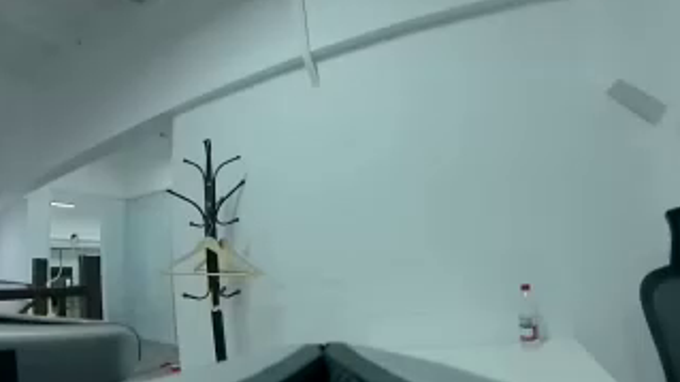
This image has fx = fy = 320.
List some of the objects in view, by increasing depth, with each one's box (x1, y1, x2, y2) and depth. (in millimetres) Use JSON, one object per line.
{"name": "clear plastic bottle", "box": [518, 284, 541, 346], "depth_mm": 934}
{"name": "wooden clothes hanger", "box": [166, 237, 264, 277], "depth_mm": 1419}
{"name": "black coat rack", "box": [168, 139, 245, 363], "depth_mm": 1449}

